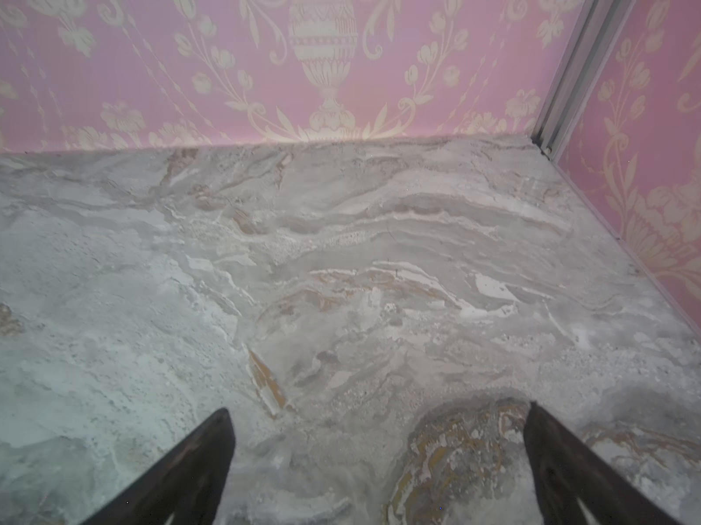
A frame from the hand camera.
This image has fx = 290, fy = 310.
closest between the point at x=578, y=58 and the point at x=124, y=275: point at x=124, y=275
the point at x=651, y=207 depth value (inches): 11.3
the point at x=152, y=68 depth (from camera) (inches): 14.8
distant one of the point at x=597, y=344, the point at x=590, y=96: point at x=590, y=96
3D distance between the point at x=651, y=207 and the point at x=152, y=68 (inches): 23.3
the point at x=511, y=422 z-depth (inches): 7.0
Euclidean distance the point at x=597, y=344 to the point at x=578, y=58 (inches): 13.3
